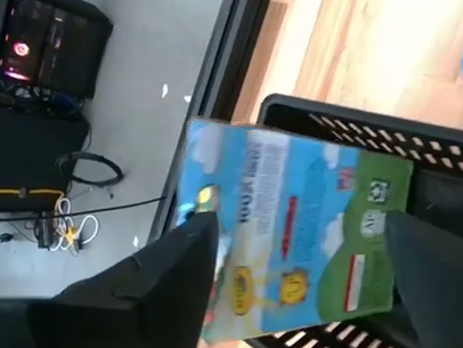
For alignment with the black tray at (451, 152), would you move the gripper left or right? right
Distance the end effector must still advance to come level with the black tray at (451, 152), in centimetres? 3.4 centimetres
